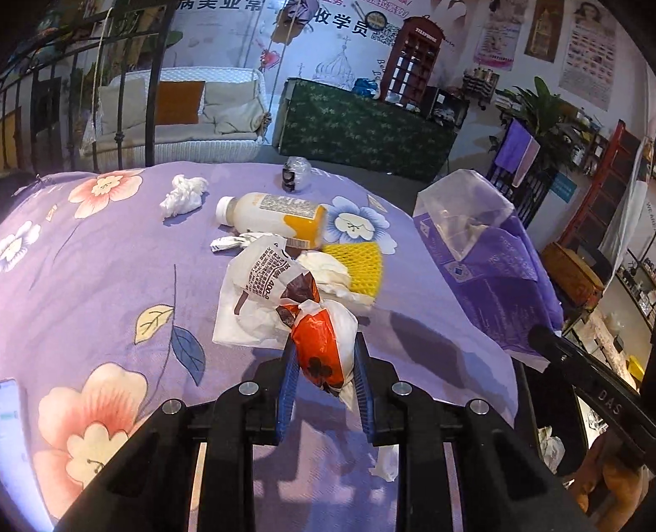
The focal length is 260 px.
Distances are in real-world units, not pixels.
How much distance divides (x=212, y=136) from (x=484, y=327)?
151.7cm

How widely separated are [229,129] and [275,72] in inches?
53.95

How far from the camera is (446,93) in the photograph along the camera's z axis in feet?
7.516

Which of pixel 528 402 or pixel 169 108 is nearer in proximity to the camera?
pixel 528 402

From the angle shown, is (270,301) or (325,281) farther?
(325,281)

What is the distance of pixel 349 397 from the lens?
0.111 meters

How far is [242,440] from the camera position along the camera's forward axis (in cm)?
5.3

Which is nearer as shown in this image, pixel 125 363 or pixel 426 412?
pixel 426 412

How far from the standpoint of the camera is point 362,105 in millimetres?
2113

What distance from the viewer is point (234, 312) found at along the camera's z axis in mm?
148

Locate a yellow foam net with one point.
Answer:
[362,267]

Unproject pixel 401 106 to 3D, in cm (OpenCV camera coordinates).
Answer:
(83.0, -182.1, 244.8)

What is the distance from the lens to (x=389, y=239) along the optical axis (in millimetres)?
430

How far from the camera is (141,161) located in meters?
1.059

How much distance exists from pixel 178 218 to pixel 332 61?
2733 mm

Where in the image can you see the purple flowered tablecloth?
(96, 288)

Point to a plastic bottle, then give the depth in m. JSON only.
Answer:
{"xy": [272, 215], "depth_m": 0.310}

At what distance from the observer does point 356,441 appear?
0.163 metres

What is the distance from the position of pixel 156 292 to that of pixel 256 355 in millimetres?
133

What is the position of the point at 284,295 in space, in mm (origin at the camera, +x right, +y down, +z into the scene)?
(-24, 16, 144)
